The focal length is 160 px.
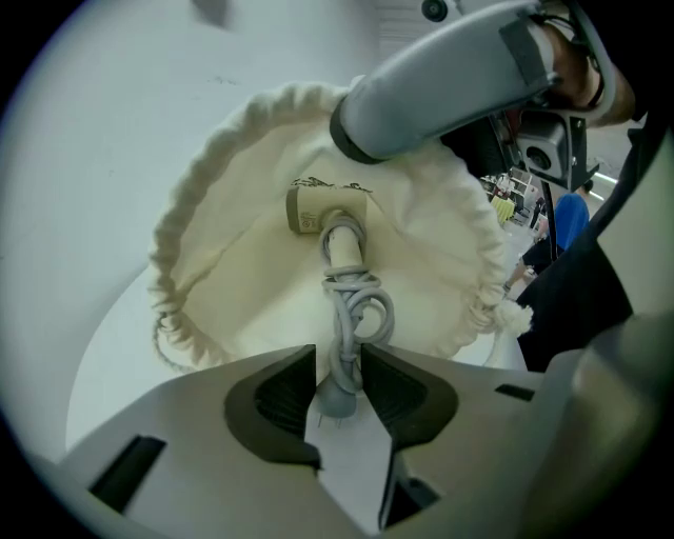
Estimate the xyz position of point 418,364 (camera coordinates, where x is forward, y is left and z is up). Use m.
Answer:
(0.065, -0.039, -0.046)

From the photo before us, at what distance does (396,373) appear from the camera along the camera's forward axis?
0.062 metres

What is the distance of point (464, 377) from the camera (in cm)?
4.7

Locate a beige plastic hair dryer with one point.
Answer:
(321,204)

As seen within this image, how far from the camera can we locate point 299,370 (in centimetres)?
7.4

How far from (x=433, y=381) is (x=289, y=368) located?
63mm

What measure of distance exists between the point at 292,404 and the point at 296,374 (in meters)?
0.017

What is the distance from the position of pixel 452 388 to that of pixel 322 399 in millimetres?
75

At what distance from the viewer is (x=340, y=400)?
0.080 m

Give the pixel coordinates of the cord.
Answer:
(359, 311)

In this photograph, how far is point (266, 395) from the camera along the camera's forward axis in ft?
0.159

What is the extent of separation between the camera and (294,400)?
66 mm

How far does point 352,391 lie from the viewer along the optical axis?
0.081 metres

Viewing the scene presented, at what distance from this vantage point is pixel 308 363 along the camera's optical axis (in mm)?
82

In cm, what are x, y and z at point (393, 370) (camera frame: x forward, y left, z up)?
(6.4, -2.6, -4.7)
